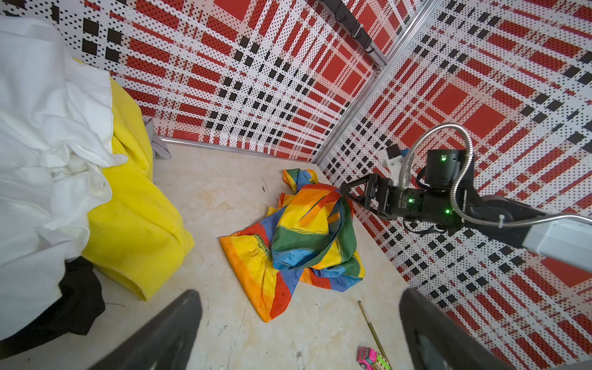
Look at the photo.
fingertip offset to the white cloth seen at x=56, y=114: left: 26.5 cm, then up: 4.8 cm, then forward: 17.9 cm
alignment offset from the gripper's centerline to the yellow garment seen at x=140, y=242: left: 21.0 cm, then down: 10.5 cm
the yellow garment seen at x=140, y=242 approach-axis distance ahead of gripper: 15.8 cm
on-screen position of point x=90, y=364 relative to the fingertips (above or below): below
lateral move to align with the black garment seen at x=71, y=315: left: 22.6 cm
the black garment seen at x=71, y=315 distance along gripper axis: 7.2 cm
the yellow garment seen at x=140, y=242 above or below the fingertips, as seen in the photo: above
